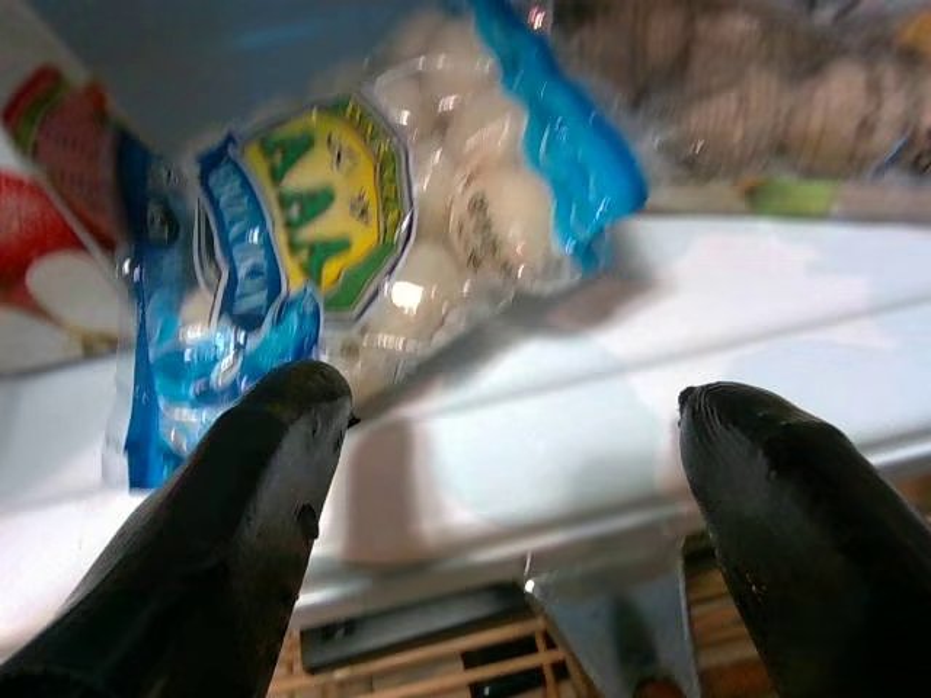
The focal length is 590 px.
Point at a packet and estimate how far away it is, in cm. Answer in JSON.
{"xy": [346, 229], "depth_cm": 12.7}
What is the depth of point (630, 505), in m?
0.122
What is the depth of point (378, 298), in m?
0.123
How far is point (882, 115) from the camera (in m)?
0.146
